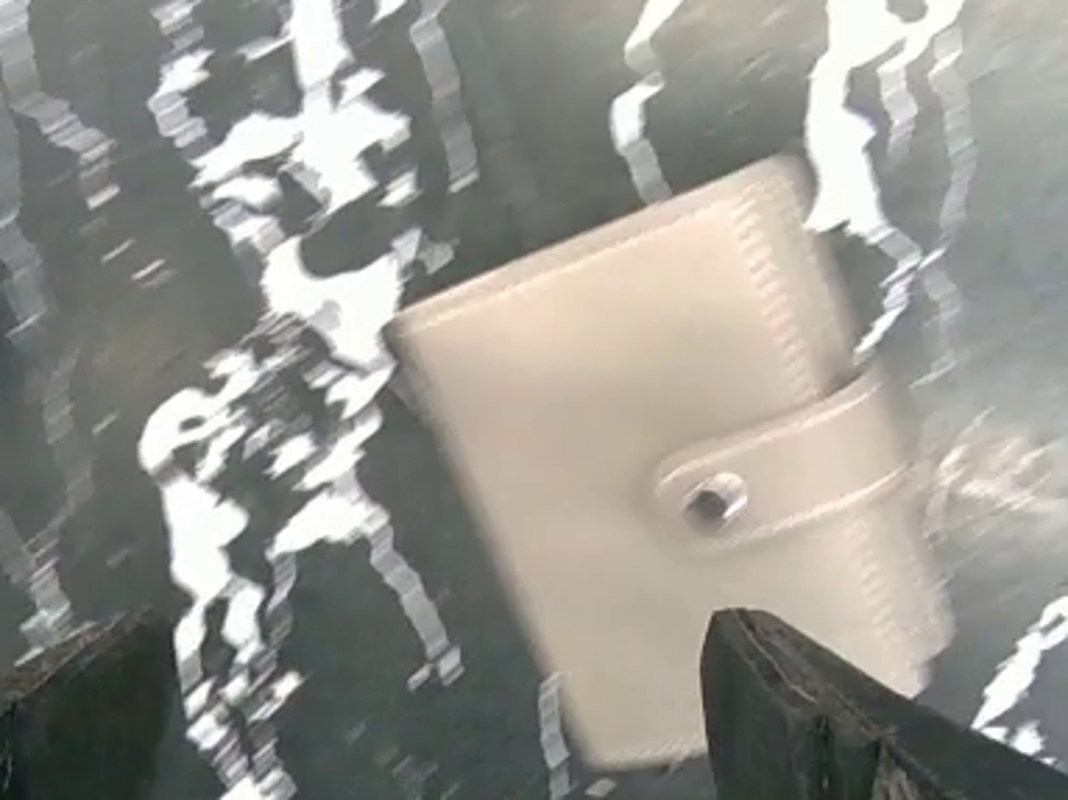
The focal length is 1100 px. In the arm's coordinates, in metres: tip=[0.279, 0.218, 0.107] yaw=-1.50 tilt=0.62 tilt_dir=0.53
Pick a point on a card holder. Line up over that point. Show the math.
Card holder: pixel (670, 444)
Spot straight below the gripper: (556, 475)
Gap right in the image ≈ 0.022 m
Gap up in the image ≈ 0.008 m
Image right, in the arm's axes = (cos(yaw), sin(yaw)) = (cos(-1.50), sin(-1.50)) = (0.071, -0.997)
Image up, in the arm's axes = (-sin(yaw), cos(yaw)) = (0.997, 0.071)
Move = gap right × image right + gap up × image up = 0.022 × (0.071, -0.997) + 0.008 × (0.997, 0.071) = (0.010, -0.021) m
Goal = tip + move = (0.279, 0.218) + (0.010, -0.021) = (0.289, 0.197) m
Length of the move = √(0.010² + (-0.021)²) = 0.023 m
Lined up before moving (within 0.02 m)? 0.023 ≥ 0.02, so no
